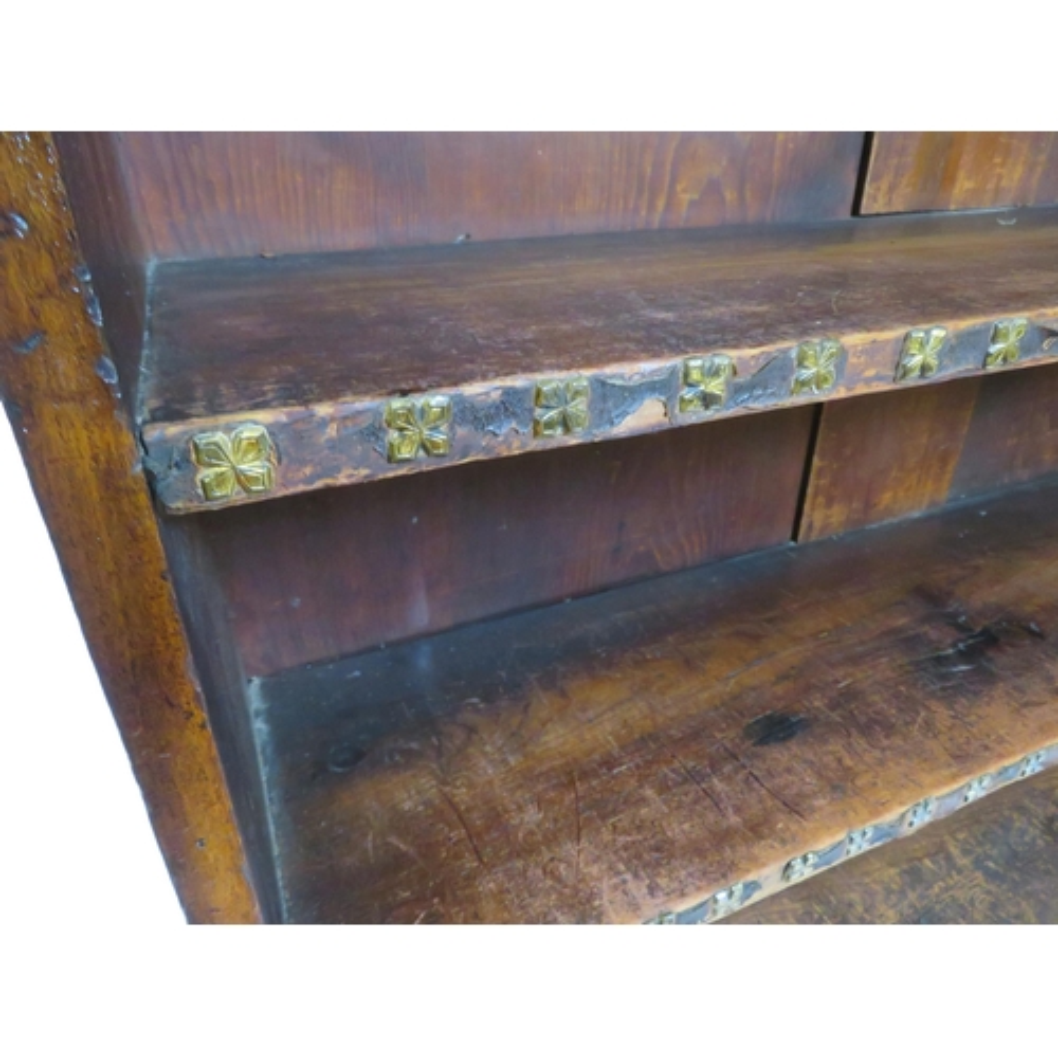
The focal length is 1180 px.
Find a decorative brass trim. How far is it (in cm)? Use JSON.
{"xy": [233, 462], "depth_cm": 35.3}
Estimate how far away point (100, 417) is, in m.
0.329
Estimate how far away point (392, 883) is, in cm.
49.9
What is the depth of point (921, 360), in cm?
45.3
